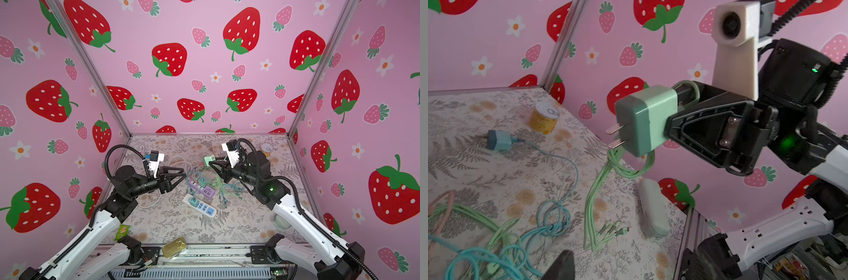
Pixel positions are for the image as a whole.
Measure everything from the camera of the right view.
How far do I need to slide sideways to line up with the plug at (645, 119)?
1.0 cm right
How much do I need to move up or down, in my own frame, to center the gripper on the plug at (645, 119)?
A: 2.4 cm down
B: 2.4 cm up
B: 2.4 cm up
